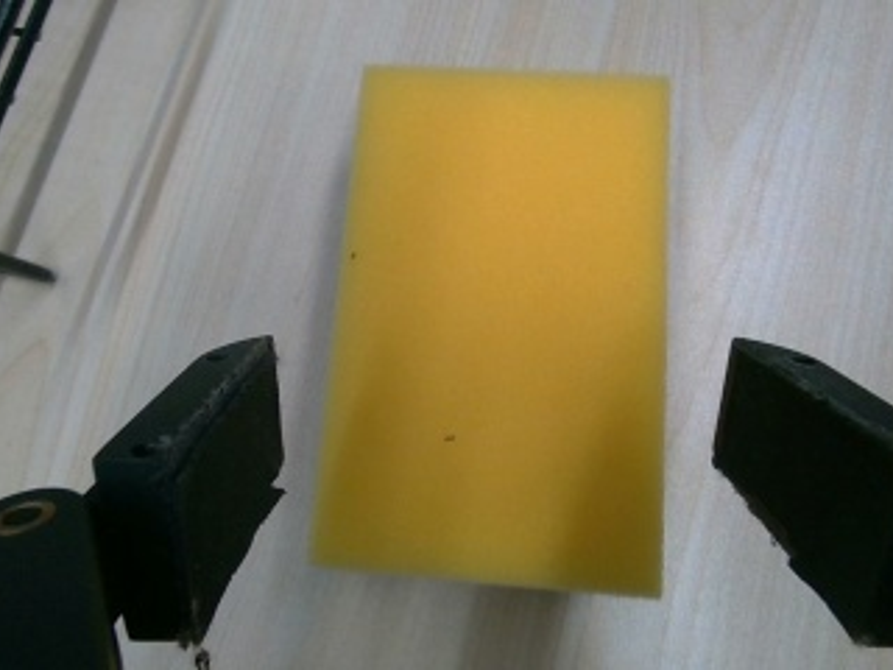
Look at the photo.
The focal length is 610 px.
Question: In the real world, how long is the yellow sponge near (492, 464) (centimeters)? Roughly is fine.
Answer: approx. 11 cm

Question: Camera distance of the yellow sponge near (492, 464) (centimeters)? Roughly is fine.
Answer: approx. 12 cm

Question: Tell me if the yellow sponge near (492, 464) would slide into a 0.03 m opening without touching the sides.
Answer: no

